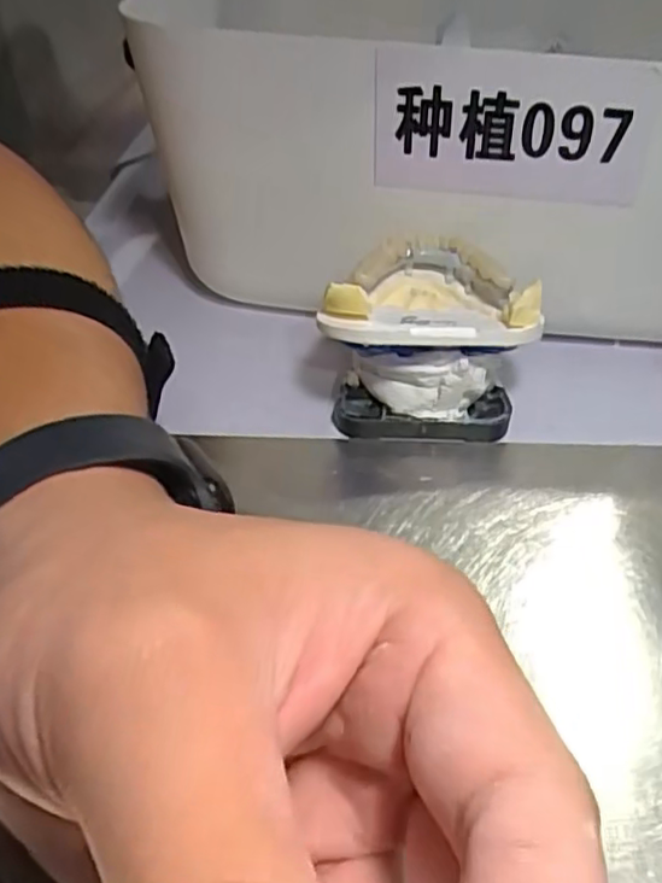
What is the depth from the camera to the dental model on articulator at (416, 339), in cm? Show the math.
Opposite edges: (315, 319), (544, 319)
Real span parallel to the image plane: about 8.8 cm
Span in the image = 544 - 315 = 229 px
Focal length: about 750 px
Depth = focal length * real span / span in the image = 750 * 8.8 / 229 = 28.8 cm
